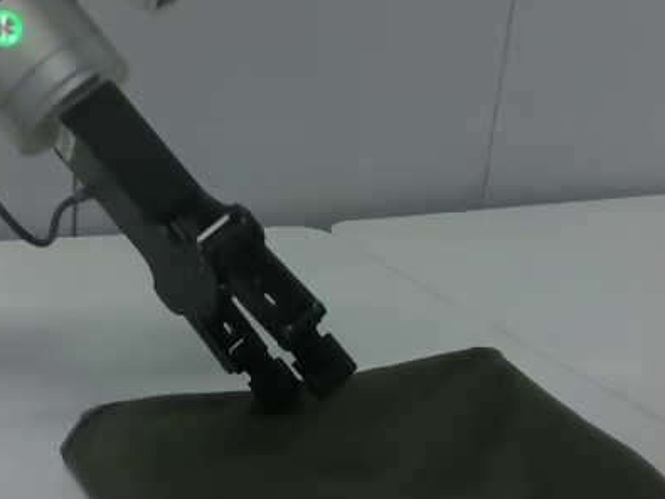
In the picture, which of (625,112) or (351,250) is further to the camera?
(625,112)

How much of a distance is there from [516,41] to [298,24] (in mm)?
220

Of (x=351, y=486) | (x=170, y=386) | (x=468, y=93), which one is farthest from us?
(x=468, y=93)

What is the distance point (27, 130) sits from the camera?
1.456 feet

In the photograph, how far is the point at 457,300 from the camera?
71.4 cm

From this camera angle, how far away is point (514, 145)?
983mm

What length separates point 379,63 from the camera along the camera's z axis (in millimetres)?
881

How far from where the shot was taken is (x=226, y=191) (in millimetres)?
849

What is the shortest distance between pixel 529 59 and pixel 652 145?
0.191 m

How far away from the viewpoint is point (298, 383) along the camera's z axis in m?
0.507

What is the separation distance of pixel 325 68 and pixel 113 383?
40.7 cm

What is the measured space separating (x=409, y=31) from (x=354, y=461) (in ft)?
1.697

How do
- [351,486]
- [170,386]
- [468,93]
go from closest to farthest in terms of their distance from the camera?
1. [351,486]
2. [170,386]
3. [468,93]

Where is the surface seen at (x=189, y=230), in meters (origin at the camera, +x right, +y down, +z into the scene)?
(-0.064, -0.009, 0.454)

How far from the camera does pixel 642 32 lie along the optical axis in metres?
1.006

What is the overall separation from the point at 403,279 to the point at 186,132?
0.214 m

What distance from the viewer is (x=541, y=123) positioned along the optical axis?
0.988 meters

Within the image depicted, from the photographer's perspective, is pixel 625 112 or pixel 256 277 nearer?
pixel 256 277

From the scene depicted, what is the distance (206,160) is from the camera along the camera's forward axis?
0.831 metres

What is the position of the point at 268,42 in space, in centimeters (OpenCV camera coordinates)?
(-5.2, -16.5, 82.5)

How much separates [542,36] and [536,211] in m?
0.160

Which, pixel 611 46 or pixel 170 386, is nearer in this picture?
pixel 170 386

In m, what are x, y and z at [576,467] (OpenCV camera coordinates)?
(0.111, 0.100, 0.474)
